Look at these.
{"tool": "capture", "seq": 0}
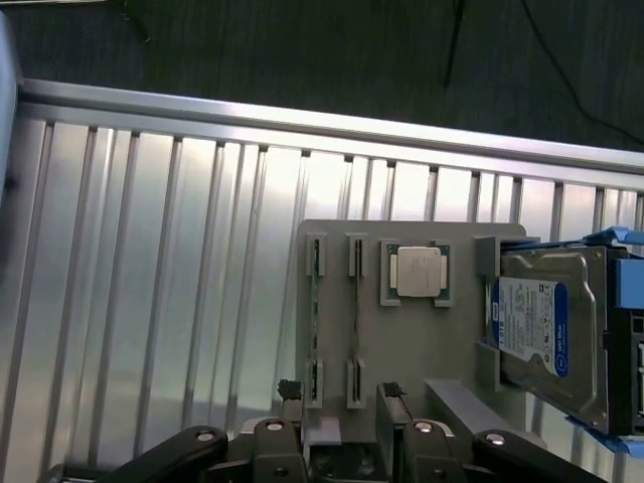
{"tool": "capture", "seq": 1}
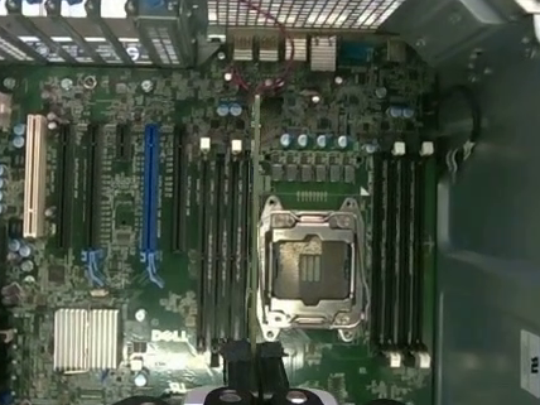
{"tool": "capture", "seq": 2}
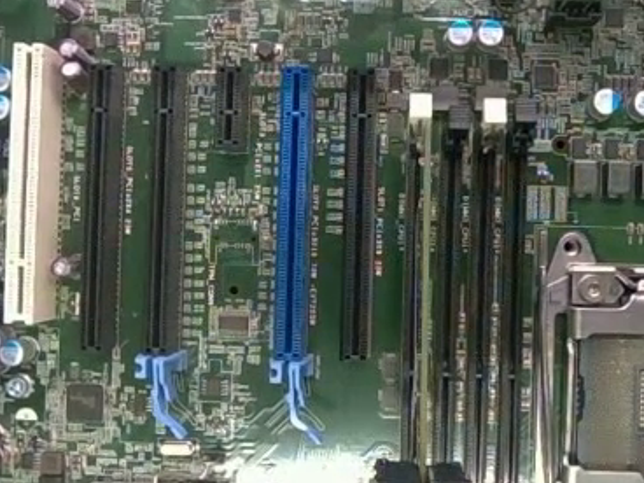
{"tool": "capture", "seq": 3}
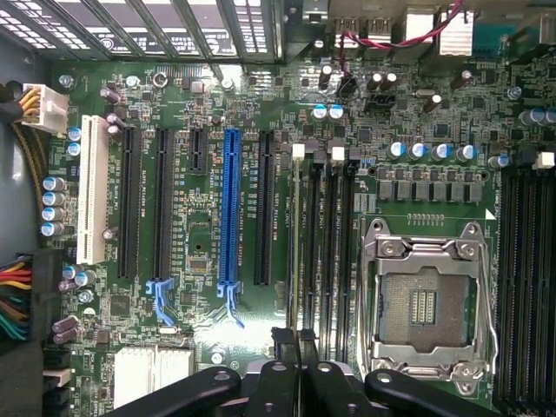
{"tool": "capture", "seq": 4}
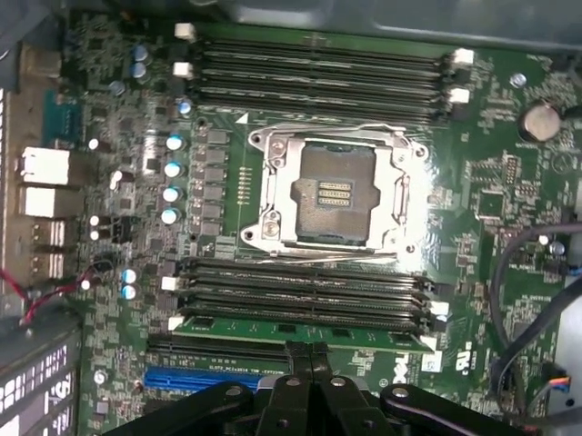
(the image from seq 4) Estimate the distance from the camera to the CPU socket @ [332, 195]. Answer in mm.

204

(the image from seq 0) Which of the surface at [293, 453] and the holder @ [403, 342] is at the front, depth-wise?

surface at [293, 453]

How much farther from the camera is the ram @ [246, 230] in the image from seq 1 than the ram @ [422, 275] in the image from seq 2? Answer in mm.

146

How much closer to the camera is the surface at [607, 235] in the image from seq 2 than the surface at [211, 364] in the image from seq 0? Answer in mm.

145

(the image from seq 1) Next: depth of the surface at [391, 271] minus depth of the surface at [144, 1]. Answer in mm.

128

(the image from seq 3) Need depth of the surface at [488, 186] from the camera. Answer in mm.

202

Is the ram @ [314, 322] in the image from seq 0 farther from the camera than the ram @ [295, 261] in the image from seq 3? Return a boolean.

True

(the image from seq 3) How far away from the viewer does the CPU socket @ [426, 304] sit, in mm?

200

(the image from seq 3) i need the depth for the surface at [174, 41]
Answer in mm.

185

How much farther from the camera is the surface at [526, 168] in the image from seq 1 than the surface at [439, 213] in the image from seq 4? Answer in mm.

47

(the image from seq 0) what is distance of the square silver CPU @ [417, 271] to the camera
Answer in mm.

343

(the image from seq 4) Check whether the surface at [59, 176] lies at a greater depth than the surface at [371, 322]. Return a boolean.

False

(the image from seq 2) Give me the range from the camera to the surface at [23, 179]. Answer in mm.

218

